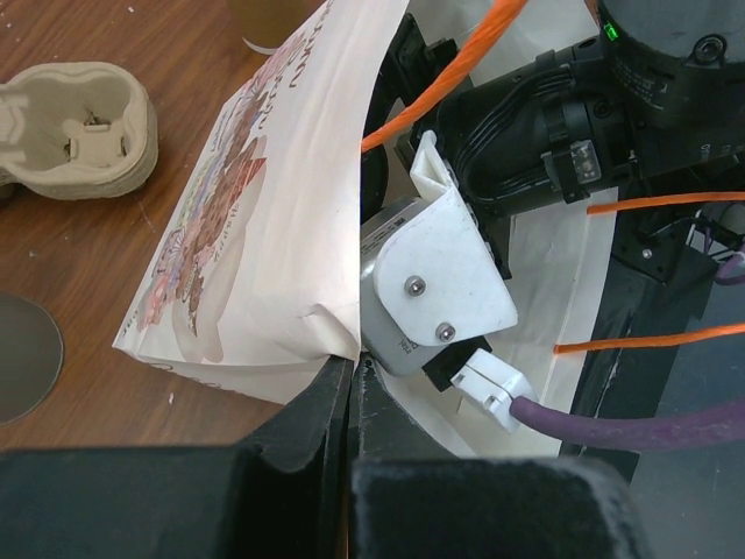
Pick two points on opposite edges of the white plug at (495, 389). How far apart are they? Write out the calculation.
Actual span ≈ 1.5 cm
Opposite edges: (481, 408), (513, 368)
Apparent span = √((513 − 481)² + (408 − 368)²) = 51 px
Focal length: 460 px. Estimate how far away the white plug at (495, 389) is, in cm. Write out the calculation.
Distance = focal length × actual span ÷ apparent span = 460 × 1.5 ÷ 51 = 13.5 cm
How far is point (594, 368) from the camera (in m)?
0.415
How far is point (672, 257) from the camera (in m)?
0.443
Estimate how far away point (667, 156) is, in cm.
15.8
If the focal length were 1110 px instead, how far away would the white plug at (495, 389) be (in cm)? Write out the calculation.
Distance = focal length × actual span ÷ apparent span = 1110 × 1.5 ÷ 51 = 32.6 cm
